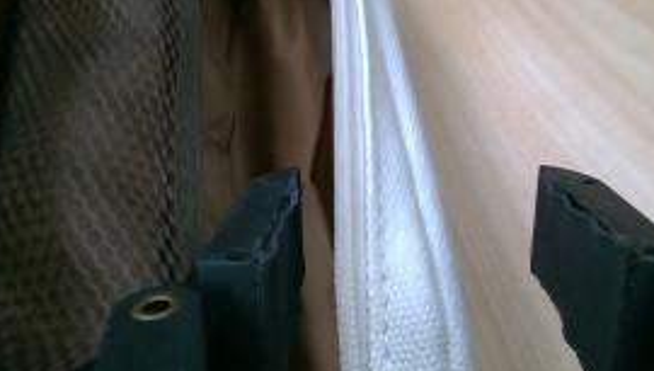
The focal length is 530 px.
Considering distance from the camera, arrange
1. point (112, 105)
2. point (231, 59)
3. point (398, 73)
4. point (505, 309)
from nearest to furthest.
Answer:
point (398, 73) → point (112, 105) → point (505, 309) → point (231, 59)

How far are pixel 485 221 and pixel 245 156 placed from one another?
8.9 centimetres

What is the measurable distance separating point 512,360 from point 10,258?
0.132m

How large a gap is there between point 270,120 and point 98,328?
111 millimetres

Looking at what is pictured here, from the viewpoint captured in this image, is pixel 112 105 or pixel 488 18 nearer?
pixel 112 105

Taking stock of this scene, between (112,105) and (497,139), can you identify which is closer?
(112,105)

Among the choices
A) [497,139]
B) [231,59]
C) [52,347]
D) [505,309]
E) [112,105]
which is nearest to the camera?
[52,347]

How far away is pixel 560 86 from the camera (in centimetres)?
19.5

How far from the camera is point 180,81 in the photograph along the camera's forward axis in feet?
0.512

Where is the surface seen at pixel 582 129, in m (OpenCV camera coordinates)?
(0.094, -0.020, 0.184)

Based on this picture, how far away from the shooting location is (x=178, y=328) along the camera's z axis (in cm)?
6.4

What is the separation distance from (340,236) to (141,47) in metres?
0.110

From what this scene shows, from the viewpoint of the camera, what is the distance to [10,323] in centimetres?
10.9

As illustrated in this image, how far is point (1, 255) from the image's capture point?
0.115m

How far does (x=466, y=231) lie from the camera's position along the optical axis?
0.175 metres

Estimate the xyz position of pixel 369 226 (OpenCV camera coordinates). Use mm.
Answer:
(6, 5, 69)

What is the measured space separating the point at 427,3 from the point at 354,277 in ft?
0.616

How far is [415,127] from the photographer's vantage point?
83 mm

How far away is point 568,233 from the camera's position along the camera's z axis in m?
0.084

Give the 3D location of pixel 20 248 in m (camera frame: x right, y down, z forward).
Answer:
(-0.064, 0.013, 0.116)

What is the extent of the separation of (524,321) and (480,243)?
2.8 centimetres

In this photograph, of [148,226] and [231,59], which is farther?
[231,59]

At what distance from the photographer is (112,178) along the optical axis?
0.130 meters
